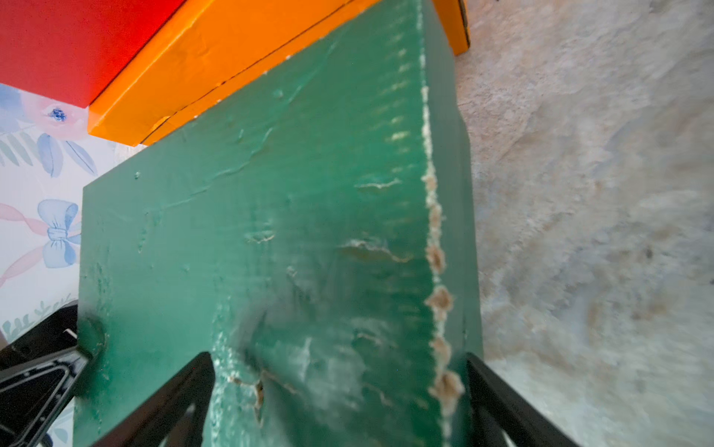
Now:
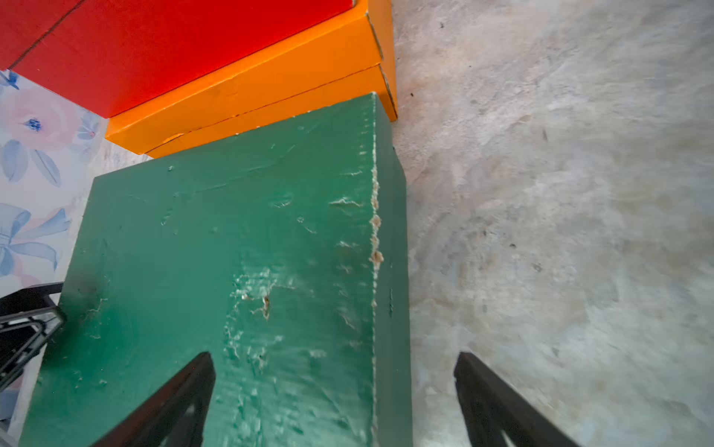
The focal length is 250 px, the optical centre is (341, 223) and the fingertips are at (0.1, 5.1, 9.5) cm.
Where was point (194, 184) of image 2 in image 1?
[162, 198]
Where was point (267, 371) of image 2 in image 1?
out of view
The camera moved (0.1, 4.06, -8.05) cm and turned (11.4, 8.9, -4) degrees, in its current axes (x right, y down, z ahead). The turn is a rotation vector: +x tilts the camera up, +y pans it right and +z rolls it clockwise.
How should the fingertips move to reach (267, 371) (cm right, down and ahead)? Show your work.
Match in image 1: out of view, so can't triangulate
Depth by eye ≈ 14.6 cm
Right of the camera ≈ -4.3 cm
Down from the camera ≈ 8.0 cm
From the fingertips = (right, down, depth) - fingertips = (-4.3, 8.0, 14.6) - (0.1, 5.1, 9.5) = (-4.4, 2.9, 5.1) cm
Between the fingers? no
